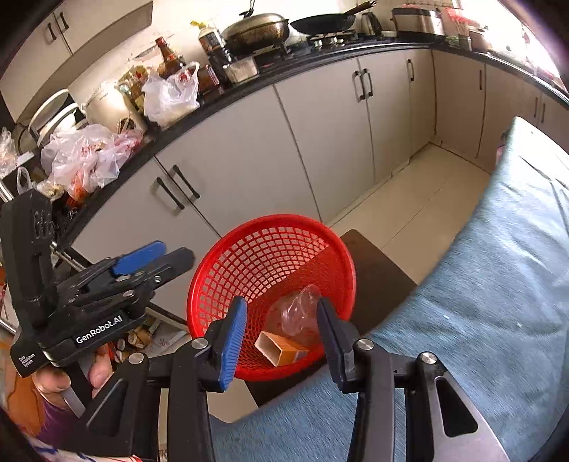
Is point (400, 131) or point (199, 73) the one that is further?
point (400, 131)

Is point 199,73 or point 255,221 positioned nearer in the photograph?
point 255,221

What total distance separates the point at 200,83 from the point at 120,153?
44.6 centimetres

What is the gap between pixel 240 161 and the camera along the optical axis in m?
0.621

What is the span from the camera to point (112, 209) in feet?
1.561

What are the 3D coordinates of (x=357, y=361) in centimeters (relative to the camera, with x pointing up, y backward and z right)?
(-4.4, -7.0, 2.9)

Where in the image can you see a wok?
(323, 21)

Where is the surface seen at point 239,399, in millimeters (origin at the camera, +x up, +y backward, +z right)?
(-637, -729, -171)

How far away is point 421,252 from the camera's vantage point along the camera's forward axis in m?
0.838

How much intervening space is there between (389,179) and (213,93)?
1.050 m

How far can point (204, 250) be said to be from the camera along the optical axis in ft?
2.457

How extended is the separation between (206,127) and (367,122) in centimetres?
67.1

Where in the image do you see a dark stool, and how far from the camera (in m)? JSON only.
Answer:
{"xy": [376, 269], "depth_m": 0.384}

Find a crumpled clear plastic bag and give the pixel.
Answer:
(298,313)

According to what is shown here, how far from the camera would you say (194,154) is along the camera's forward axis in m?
0.532

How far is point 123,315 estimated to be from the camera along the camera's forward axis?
0.096m

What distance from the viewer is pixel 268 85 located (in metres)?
0.507

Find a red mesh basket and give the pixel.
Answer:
(221, 269)

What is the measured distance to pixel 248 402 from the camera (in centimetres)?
71.1

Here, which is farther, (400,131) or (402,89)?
(400,131)

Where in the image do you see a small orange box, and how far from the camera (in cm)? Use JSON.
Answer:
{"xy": [282, 349], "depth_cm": 24.2}

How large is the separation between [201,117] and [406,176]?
1.155m
